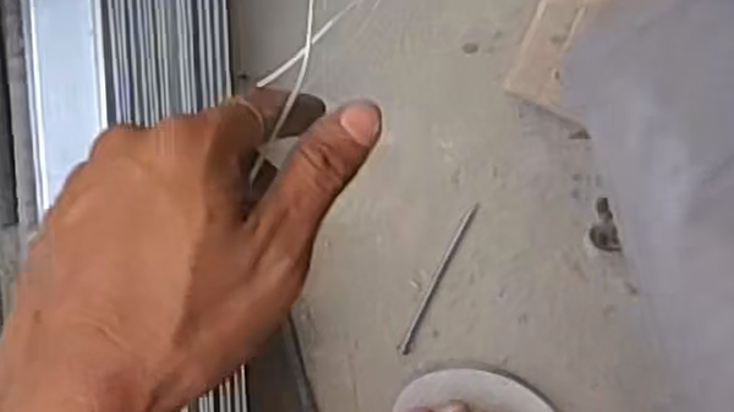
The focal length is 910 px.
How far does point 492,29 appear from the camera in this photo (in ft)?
1.789

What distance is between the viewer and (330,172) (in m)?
0.287

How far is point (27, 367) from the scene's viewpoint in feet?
0.819

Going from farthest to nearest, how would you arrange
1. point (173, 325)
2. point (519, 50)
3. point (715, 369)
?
point (519, 50)
point (715, 369)
point (173, 325)

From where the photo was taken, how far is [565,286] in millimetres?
573

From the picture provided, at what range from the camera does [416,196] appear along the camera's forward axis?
0.556 meters

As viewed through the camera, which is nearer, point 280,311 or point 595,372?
point 280,311

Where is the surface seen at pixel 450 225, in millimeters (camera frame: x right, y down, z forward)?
(51, 12, 558)

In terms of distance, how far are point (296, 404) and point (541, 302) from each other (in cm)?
16.5

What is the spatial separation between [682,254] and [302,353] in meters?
0.266

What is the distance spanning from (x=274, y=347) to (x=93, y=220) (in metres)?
0.296

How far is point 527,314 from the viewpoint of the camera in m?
0.573

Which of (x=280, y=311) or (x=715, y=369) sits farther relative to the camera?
(x=715, y=369)

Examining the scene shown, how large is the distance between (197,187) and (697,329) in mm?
206

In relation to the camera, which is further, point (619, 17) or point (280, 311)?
point (619, 17)

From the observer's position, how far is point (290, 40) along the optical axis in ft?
1.780

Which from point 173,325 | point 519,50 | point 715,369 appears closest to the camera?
point 173,325

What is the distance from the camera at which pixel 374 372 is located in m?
0.565

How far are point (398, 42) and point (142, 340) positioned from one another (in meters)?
0.331

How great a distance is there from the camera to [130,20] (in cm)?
45.9

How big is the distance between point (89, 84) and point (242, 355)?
23.8cm

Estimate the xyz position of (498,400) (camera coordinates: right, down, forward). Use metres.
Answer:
(0.081, 0.119, 0.558)

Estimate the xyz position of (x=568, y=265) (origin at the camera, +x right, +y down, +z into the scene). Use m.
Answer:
(0.126, 0.038, 0.570)
